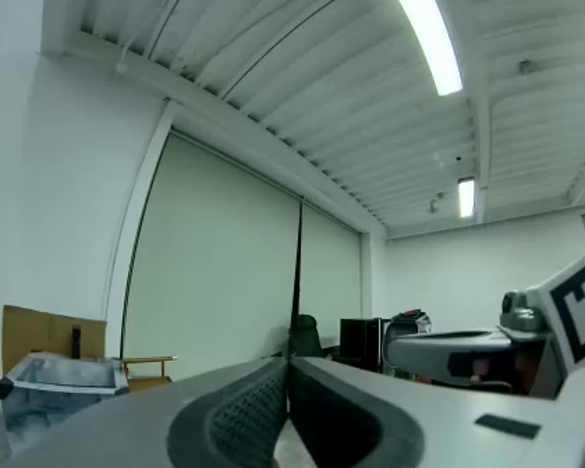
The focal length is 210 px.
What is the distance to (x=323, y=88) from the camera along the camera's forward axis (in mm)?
1684

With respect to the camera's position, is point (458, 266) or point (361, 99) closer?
point (361, 99)

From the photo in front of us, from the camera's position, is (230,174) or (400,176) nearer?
(230,174)

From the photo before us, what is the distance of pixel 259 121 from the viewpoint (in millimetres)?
2085

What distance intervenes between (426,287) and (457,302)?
0.650 m

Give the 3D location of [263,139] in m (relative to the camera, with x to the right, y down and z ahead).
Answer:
(-0.295, -1.009, 2.161)

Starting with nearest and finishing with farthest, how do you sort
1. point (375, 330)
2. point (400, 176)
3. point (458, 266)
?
point (375, 330), point (400, 176), point (458, 266)

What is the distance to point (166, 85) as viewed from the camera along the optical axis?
1416 millimetres

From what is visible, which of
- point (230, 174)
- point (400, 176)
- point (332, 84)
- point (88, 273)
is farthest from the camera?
point (400, 176)

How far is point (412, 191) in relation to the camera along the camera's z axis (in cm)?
307.7

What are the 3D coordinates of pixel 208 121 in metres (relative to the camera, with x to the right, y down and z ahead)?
(-0.759, -1.048, 1.758)

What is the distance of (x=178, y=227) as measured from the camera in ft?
5.219

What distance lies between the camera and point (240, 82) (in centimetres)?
166.8

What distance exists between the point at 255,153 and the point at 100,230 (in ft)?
5.127

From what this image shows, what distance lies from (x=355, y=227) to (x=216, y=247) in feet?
8.996

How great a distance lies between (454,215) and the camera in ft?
11.857

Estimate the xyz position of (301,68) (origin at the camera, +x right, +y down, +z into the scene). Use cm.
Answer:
(8.8, -137.3, 153.3)

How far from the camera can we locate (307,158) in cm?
260.2

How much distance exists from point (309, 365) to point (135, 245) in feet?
5.451

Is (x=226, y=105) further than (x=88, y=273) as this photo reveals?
Yes

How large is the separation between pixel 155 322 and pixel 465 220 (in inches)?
197.90

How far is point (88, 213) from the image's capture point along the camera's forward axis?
3.242ft

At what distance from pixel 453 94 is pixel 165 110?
98.27 inches
